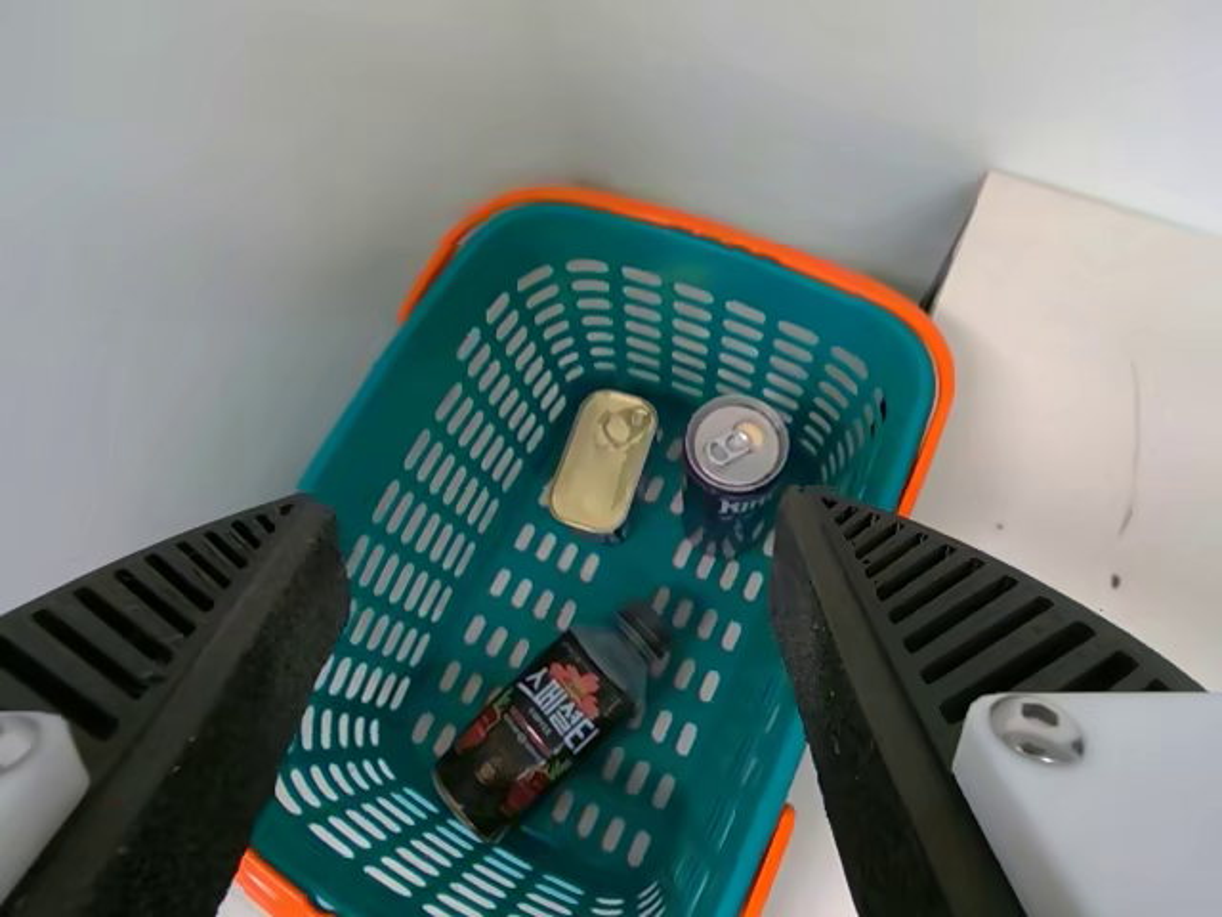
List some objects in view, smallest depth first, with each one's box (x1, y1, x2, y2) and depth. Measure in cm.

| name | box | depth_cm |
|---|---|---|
| dark blue soda can | [682, 394, 789, 558] | 39.9 |
| dark plastic bottle | [435, 604, 670, 841] | 43.9 |
| teal plastic basket | [252, 195, 947, 917] | 44.9 |
| gold sardine tin | [550, 390, 657, 541] | 51.3 |

